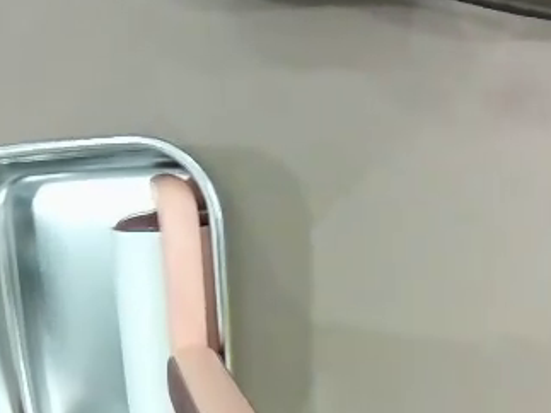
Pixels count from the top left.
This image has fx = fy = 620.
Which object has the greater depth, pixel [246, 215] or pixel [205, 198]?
pixel [246, 215]

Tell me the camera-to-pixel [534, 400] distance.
about 25.6 centimeters

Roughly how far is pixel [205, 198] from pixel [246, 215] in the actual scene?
about 5.7 centimeters

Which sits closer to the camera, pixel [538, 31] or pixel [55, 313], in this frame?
pixel [538, 31]

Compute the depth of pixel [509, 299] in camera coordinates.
about 25.3 centimeters

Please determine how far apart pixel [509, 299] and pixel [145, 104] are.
about 17.7 centimeters

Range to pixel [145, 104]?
about 26.1 centimeters

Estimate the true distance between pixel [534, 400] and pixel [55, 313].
about 22.8 centimeters

